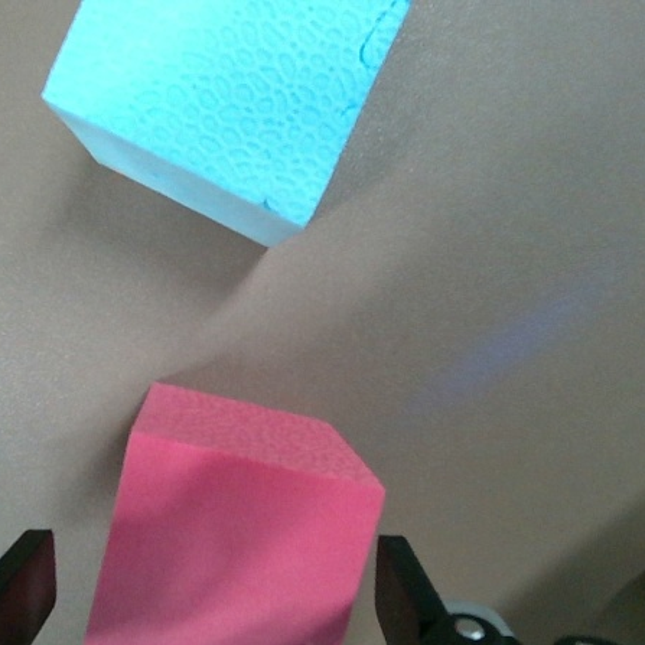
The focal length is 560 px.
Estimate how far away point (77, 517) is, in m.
0.179
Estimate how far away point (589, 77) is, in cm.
17.6
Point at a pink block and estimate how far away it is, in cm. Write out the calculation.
Position in the image: (248, 508)
Opposite edges: (112, 529), (358, 585)
Span in pixels = √((358 − 112)² + (585 − 529)²) = 252 px
Actual span ≈ 5.7 cm
Depth = focal length × actual span / span in pixels = 560 × 5.7 / 252 = 12.7 cm
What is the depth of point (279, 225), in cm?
12.3
